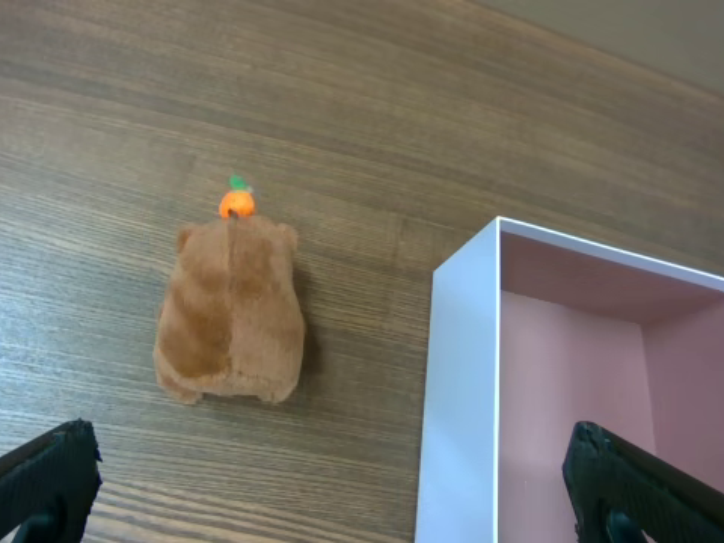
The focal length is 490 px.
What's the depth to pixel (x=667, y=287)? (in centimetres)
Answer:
About 34.8 centimetres.
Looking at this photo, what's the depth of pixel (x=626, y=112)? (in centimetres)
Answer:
About 51.9 centimetres.
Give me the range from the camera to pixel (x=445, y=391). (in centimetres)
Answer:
About 30.8 centimetres.
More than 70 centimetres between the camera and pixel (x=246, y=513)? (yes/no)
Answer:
No.
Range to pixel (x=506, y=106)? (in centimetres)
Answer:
About 47.1 centimetres.
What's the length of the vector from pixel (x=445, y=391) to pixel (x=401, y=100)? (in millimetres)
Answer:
About 261 millimetres.
